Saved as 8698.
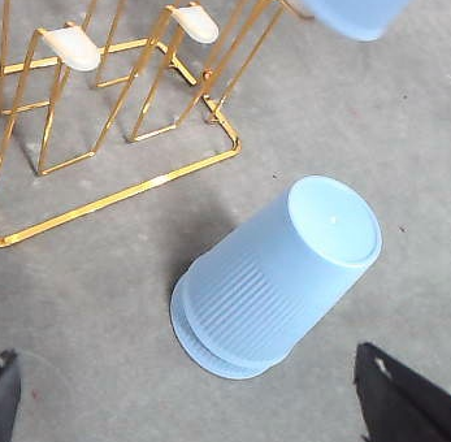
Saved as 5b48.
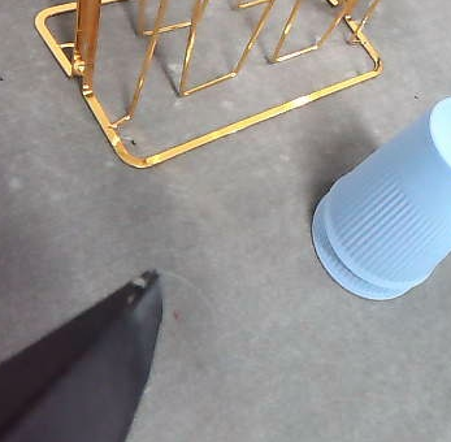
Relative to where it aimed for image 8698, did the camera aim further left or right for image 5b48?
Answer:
left
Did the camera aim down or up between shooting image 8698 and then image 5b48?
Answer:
down
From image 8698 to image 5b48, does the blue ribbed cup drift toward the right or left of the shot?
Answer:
right
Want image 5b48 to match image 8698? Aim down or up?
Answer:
up
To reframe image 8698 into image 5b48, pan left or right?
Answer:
left
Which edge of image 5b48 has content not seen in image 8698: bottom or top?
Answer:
bottom
